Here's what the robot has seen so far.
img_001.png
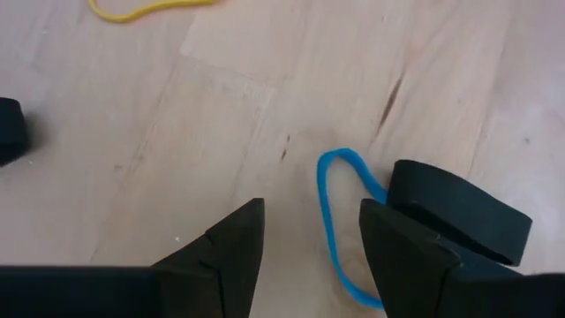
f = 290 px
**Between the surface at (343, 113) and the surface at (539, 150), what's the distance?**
~9.1 cm.

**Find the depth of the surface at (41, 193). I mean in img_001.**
~12.0 cm.

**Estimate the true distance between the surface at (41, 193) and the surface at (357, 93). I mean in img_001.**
~14.3 cm.

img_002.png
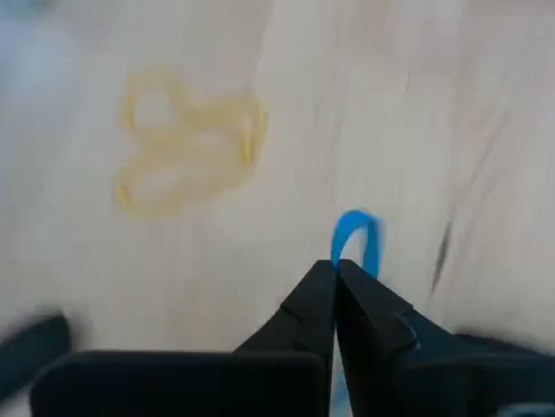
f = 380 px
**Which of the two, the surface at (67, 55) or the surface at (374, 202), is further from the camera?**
The surface at (67, 55).

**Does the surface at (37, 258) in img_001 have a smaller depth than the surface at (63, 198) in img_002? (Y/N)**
Y.

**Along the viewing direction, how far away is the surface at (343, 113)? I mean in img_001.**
~12.8 cm.

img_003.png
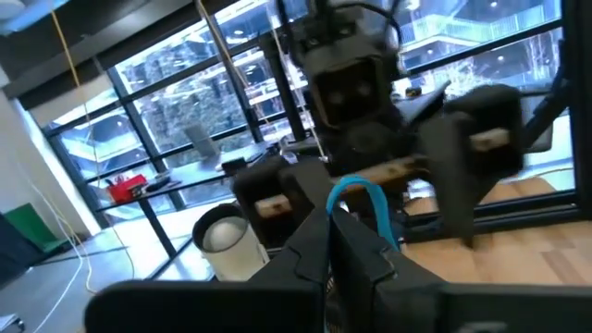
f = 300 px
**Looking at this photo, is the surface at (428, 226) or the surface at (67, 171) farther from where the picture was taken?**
The surface at (67, 171).

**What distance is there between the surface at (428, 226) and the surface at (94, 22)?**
~394.7 cm.

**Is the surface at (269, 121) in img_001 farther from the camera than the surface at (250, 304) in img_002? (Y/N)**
N.

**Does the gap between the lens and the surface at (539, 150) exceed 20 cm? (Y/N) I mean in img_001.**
N.

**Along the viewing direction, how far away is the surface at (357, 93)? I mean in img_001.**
~12.9 cm.

